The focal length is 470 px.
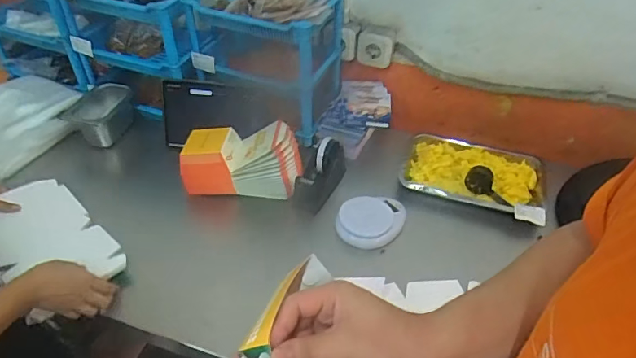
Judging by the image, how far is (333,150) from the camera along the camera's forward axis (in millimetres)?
985

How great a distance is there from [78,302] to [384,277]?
19.80 inches

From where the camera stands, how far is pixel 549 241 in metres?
0.468

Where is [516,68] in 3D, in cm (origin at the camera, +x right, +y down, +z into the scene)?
(43.8, -24.3, 102.9)

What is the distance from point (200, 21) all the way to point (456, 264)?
75.5 centimetres

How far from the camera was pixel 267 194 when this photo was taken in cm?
100.2

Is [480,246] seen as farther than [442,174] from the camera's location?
No

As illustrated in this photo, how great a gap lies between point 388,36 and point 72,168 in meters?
0.782

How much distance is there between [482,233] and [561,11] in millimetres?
466

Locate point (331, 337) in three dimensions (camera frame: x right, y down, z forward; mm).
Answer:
(11, 124, 366)

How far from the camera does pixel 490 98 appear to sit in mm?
1091

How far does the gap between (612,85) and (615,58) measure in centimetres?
5.9

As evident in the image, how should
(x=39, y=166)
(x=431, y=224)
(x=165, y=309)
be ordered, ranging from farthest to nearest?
(x=39, y=166) → (x=431, y=224) → (x=165, y=309)

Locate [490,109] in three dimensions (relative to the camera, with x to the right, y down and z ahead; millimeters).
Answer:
(408, -165, 1104)

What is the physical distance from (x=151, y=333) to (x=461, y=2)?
35.27 inches

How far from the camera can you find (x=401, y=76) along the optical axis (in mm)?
1141

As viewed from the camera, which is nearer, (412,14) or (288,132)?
(288,132)

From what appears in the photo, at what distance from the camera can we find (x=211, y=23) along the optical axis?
103.7 cm

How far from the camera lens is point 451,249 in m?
0.888

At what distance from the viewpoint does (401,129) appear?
1210 mm

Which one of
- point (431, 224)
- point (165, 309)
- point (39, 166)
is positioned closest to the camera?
point (165, 309)

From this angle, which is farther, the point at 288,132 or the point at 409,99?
the point at 409,99

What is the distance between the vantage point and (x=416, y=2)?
1.064 m
